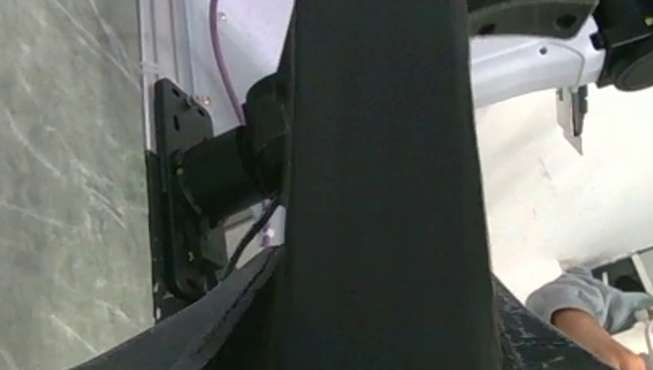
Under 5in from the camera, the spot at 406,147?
yep
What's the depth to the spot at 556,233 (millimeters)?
I'd estimate 2226mm.
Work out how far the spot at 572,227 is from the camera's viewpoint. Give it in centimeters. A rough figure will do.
223cm, roughly.
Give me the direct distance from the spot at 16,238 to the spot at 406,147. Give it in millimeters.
They're about 363mm apart.
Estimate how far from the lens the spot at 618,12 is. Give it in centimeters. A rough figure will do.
Roughly 47cm from the viewpoint.
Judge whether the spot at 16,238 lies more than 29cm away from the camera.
yep
